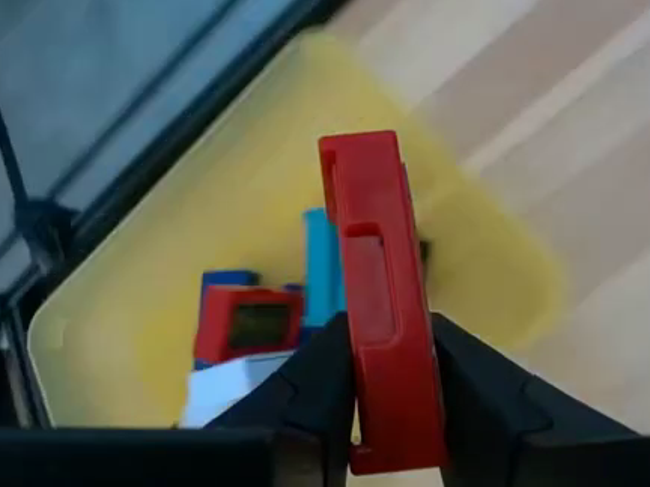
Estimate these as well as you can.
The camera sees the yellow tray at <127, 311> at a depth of 0.350 metres.
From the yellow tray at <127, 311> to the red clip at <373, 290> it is 0.306 metres.
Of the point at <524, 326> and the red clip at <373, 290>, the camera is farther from the point at <524, 326>.
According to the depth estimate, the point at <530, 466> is 0.054 metres from the camera.
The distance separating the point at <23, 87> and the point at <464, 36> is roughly 2.440 metres.
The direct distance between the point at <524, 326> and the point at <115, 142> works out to 1.837 metres.
